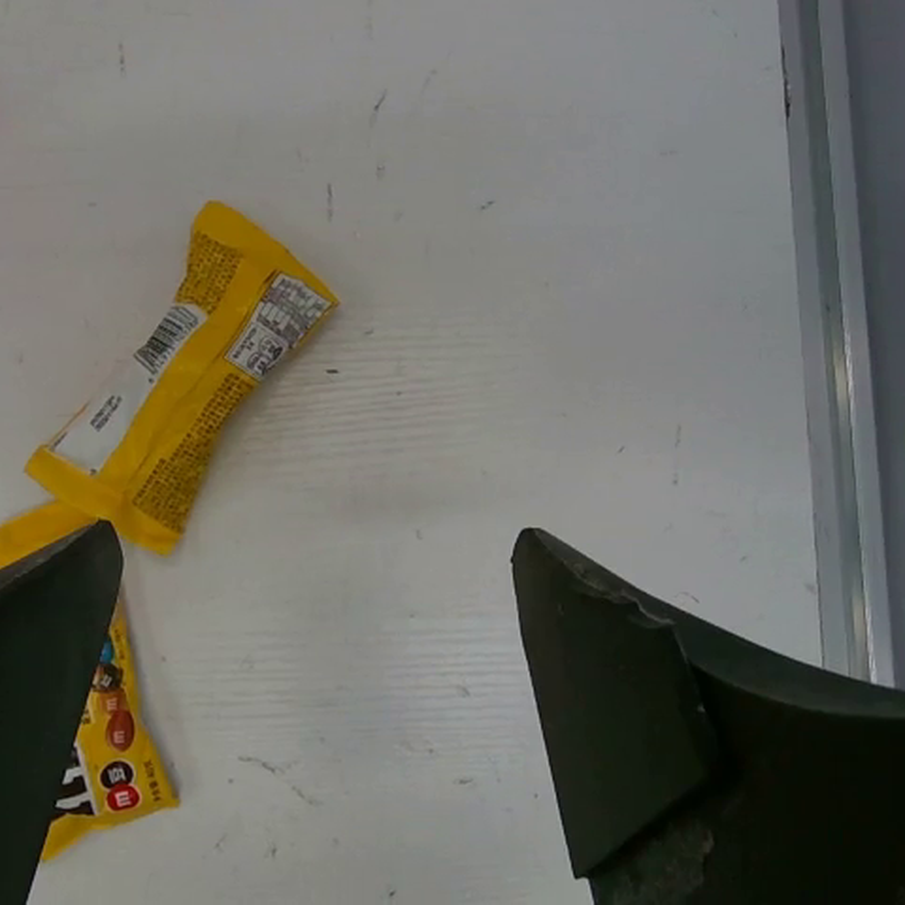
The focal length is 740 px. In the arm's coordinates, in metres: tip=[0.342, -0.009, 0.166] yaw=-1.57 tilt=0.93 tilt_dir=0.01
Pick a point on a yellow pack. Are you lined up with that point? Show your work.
Yellow pack: pixel (129, 460)
Spot straight below the gripper: (337, 522)
Gap right in the picture ≈ -0.078 m
Gap up in the picture ≈ 0.023 m
Picture right, in the arm's axes = (cos(yaw), sin(yaw)) = (cos(-1.57), sin(-1.57)) = (0.001, -1.000)
Picture up, in the arm's axes = (-sin(yaw), cos(yaw)) = (1.000, 0.001)
Move = gap right · picture right + gap up · picture up = -0.078 · (0.001, -1.000) + 0.023 · (1.000, 0.001) = (0.023, 0.078) m
Goal = tip + move = (0.342, -0.009) + (0.023, 0.078) = (0.365, 0.069) m
Distance to move = √(0.023² + 0.078²) = 0.081 m
Lined up (within 0.02 m)? 0.081 ≥ 0.02, so no
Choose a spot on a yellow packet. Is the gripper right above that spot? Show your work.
Yellow packet: pixel (115, 783)
Spot straight below the gripper: (337, 522)
Gap right in the picture ≈ -0.084 m
Gap up in the picture ≈ -0.101 m
Picture right, in the arm's axes = (cos(yaw), sin(yaw)) = (cos(-1.57), sin(-1.57)) = (0.001, -1.000)
Picture up, in the arm's axes = (-sin(yaw), cos(yaw)) = (1.000, 0.001)
Move = gap right · picture right + gap up · picture up = -0.084 · (0.001, -1.000) + (-0.101) · (1.000, 0.001) = (-0.101, 0.084) m
Goal = tip + move = (0.342, -0.009) + (-0.101, 0.084) = (0.241, 0.075) m
Distance to move = √((-0.101)² + 0.084²) = 0.131 m
Lined up (within 0.02 m)? 0.131 ≥ 0.02, so no
